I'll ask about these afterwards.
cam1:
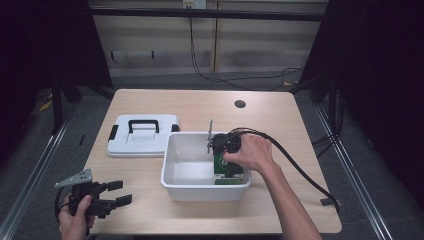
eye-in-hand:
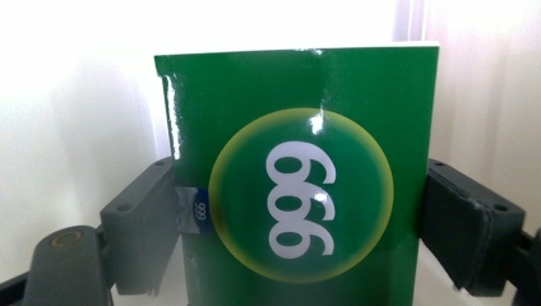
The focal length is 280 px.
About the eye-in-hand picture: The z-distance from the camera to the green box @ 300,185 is 70 millimeters.
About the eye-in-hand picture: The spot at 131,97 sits 162 millimeters from the camera.
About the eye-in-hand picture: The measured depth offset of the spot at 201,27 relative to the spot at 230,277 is 76 millimeters.
